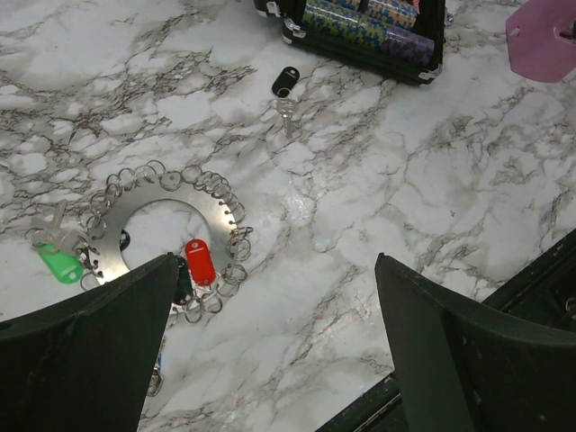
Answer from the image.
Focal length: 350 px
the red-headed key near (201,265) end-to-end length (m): 0.05
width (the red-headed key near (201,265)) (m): 0.02
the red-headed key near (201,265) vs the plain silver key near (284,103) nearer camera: red-headed key
